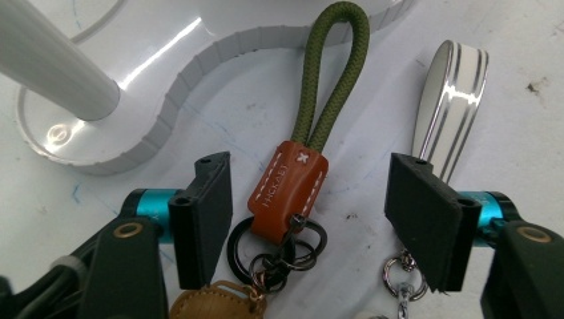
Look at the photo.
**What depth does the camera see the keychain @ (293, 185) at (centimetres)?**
11.1 cm

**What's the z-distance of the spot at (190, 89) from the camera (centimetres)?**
13.0 cm

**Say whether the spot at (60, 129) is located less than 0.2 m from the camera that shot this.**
yes

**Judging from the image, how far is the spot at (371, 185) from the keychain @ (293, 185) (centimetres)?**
3.9 cm

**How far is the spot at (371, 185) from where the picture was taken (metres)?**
0.127 m

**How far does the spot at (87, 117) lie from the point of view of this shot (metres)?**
0.111 m

